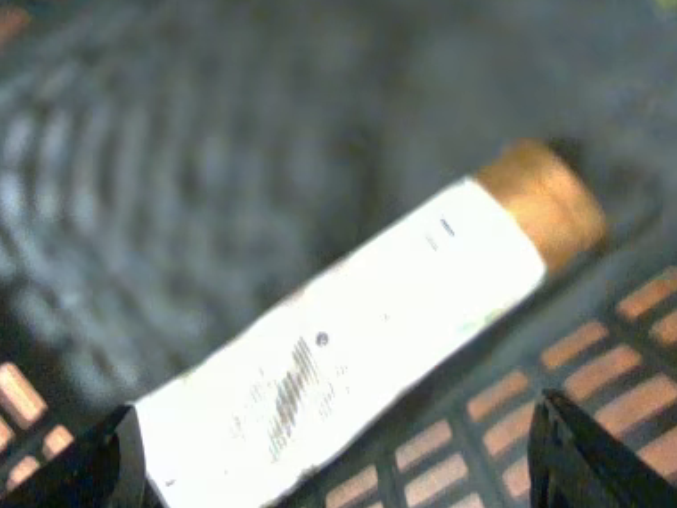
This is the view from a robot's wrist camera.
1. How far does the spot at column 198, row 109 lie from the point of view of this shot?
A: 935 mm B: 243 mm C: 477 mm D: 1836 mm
B
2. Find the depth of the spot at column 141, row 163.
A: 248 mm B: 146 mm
A
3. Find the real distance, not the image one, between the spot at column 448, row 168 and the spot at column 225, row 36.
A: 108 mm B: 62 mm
A
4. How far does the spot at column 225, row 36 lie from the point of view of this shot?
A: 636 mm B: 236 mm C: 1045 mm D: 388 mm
B
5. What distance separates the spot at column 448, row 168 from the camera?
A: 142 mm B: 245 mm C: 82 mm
B
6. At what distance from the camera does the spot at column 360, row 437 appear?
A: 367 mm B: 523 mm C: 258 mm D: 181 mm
C
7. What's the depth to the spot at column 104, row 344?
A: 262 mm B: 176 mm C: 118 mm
A
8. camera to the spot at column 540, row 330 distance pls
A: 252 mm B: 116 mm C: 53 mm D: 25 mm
A
